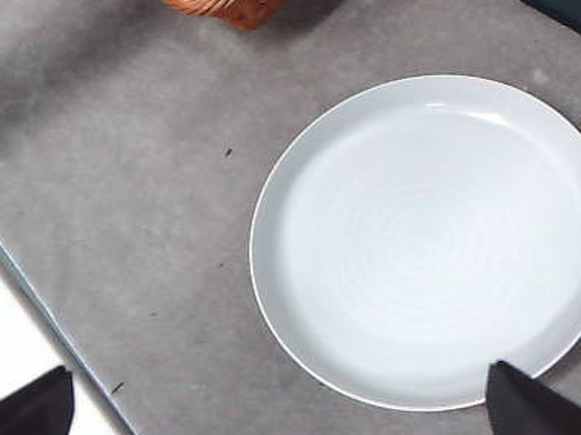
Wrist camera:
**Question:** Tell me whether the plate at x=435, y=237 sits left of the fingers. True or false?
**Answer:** False

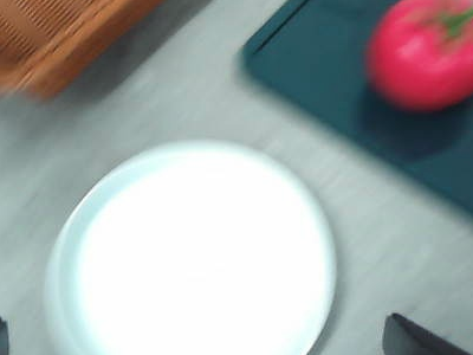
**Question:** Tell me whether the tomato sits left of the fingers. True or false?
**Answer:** False

